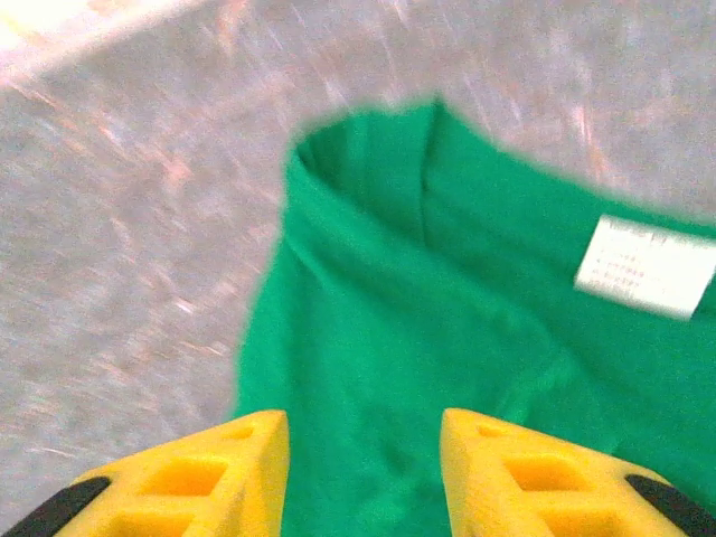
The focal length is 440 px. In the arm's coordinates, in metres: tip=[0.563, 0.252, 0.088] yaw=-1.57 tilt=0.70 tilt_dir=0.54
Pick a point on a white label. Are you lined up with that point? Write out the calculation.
White label: at (647, 265)
Spot straight below the gripper: (430, 393)
Gap right in the picture ≈ 0.064 m
Gap up in the picture ≈ 0.040 m
Picture right, in the arm's axes = (cos(yaw), sin(yaw)) = (cos(-1.57), sin(-1.57)) = (0.001, -1.000)
Picture up, in the arm's axes = (-sin(yaw), cos(yaw)) = (1.000, 0.001)
Move = gap right × picture right + gap up × picture up = 0.064 × (0.001, -1.000) + 0.040 × (1.000, 0.001) = (0.040, -0.064) m
New position = tip + move = (0.563, 0.252) + (0.040, -0.064) = (0.603, 0.188) m
Length of the move = √(0.040² + (-0.064)²) = 0.075 m
Lined up (within 0.02 m)? 0.075 ≥ 0.02, so no
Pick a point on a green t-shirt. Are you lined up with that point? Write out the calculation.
Green t-shirt: at (448, 326)
Spot straight below the gripper: (430, 393)
Gap right in the picture ≈ 0.006 m
Gap up in the picture ≈ 0.022 m
Picture right, in the arm's axes = (cos(yaw), sin(yaw)) = (cos(-1.57), sin(-1.57)) = (0.001, -1.000)
Picture up, in the arm's axes = (-sin(yaw), cos(yaw)) = (1.000, 0.001)
Move = gap right × picture right + gap up × picture up = 0.006 × (0.001, -1.000) + 0.022 × (1.000, 0.001) = (0.022, -0.006) m
New position = tip + move = (0.563, 0.252) + (0.022, -0.006) = (0.585, 0.246) m
Length of the move = √(0.022² + (-0.006)²) = 0.023 m
Lined up (within 0.02 m)? 0.023 ≥ 0.02, so no
